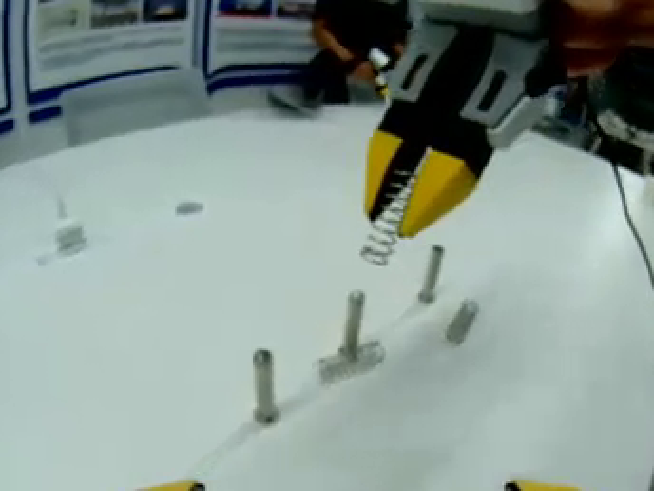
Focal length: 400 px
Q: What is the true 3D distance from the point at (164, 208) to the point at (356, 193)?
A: Roughly 28.6 cm
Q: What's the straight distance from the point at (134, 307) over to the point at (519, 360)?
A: Roughly 35.2 cm
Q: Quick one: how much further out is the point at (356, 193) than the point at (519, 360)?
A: Roughly 30.7 cm
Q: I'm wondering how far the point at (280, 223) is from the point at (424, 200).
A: Roughly 33.2 cm
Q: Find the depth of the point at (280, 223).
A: Roughly 50.7 cm
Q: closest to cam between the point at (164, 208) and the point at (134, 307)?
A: The point at (134, 307)
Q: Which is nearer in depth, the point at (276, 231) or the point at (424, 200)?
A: The point at (424, 200)
